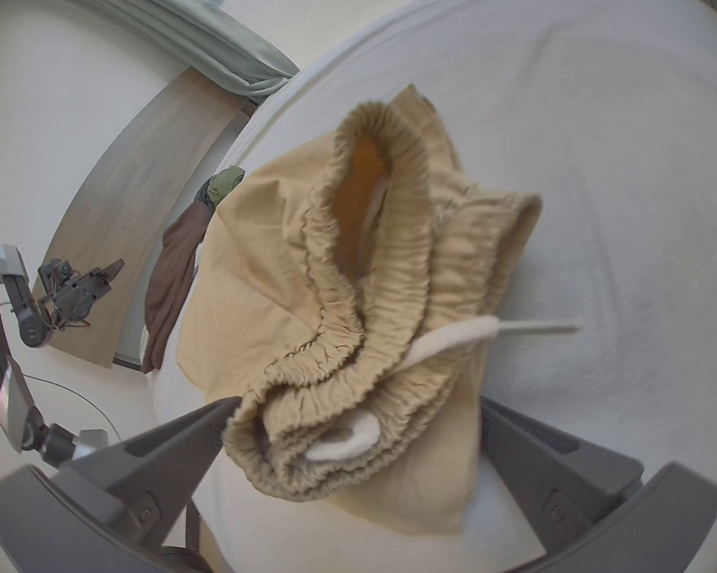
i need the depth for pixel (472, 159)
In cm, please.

11.3 centimeters

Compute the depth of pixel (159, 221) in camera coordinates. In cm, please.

73.5 centimeters

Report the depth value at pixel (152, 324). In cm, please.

45.3 centimeters

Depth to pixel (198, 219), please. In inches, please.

17.5 inches

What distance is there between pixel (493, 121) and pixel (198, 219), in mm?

552 millimeters

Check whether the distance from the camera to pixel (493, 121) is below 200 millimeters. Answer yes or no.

Yes

